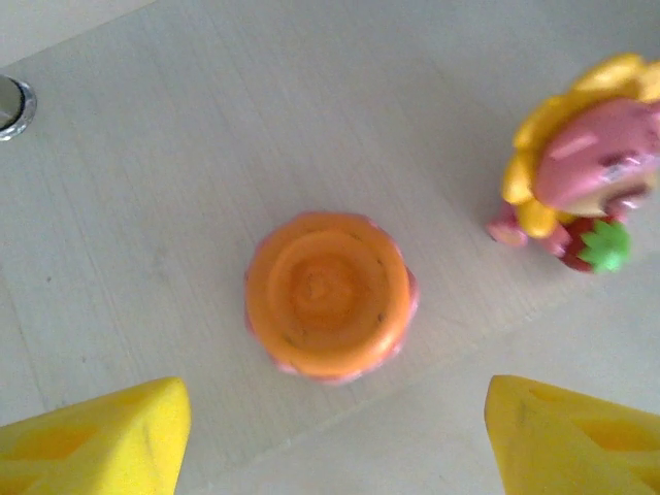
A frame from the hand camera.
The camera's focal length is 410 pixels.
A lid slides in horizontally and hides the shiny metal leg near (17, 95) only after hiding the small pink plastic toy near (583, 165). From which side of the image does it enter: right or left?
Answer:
right
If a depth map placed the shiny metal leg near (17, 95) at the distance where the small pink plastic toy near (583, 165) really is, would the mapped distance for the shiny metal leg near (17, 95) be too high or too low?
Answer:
too low
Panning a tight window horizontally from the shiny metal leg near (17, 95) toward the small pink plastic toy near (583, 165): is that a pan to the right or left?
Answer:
right
